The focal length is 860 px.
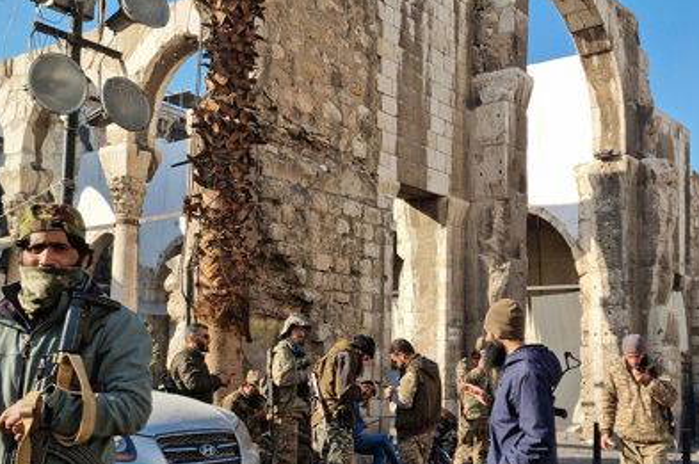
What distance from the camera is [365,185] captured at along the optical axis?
445 inches

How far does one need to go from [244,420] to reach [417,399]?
1.57m

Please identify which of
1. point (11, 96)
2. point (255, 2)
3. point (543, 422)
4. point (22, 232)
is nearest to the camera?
point (22, 232)

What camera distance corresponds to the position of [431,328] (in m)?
12.5

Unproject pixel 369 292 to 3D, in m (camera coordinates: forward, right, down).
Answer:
(11.19, 0.26, 0.79)

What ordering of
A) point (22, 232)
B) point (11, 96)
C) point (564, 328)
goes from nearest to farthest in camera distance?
point (22, 232) → point (11, 96) → point (564, 328)

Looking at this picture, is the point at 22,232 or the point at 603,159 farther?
the point at 603,159

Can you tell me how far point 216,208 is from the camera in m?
8.84

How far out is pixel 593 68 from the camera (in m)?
17.7

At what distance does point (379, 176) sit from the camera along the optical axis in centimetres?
1161

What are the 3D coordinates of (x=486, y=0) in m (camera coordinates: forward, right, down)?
(13.63, 2.18, -3.66)

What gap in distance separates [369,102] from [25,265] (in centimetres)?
914

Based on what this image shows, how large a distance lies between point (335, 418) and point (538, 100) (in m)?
16.9

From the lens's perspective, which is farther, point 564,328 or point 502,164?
point 564,328

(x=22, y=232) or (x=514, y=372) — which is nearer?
(x=22, y=232)

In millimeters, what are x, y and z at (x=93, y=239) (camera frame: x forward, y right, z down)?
(22201, -6469, 194)

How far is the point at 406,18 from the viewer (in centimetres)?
1229

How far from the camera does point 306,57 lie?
34.2 ft

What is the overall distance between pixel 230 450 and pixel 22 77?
12.5 m

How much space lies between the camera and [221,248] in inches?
345

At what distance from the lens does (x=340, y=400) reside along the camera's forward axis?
22.5ft

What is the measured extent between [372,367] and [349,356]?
400cm

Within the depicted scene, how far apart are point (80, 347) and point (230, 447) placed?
3590mm
